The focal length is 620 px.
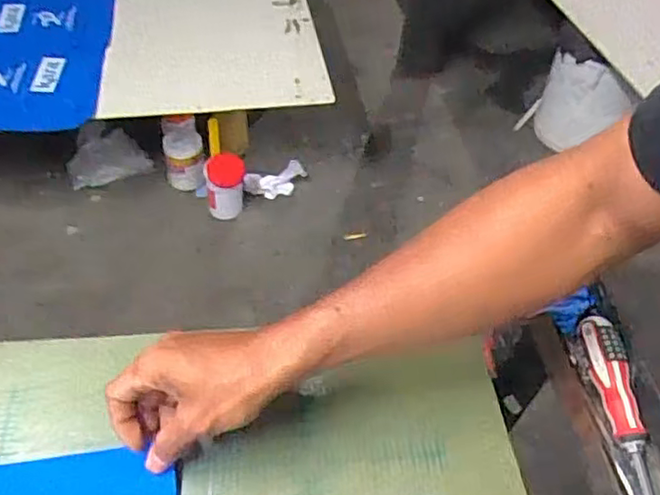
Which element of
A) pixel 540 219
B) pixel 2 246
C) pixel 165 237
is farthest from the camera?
pixel 165 237

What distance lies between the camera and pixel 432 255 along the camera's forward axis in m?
0.389

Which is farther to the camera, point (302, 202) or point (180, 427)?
point (302, 202)

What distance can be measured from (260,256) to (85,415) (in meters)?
1.090

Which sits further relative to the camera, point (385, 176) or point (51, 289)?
point (385, 176)

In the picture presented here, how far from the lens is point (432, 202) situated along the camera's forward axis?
180.3cm

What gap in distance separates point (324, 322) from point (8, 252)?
4.215ft

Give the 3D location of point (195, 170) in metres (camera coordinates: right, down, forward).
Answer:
(-0.340, -0.195, 1.556)

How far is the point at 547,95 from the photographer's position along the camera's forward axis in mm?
1797

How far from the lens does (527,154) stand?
1.992 metres

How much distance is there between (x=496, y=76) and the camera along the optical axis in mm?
2250

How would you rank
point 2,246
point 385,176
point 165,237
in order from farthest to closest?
point 385,176, point 165,237, point 2,246

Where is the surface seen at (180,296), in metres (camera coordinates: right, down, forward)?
(-0.367, 0.120, 1.505)

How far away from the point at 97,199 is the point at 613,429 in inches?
52.93

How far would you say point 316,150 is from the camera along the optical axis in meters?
1.637

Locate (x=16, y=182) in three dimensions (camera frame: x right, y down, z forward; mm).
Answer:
(-759, -156, 1479)

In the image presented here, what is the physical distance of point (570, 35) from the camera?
170.8cm

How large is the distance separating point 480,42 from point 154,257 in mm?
1489

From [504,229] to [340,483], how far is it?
21.6cm

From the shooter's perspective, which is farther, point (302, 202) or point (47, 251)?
point (302, 202)

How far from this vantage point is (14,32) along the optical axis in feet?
4.659

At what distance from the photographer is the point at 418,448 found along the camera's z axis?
0.462 m

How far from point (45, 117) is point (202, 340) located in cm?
114.2
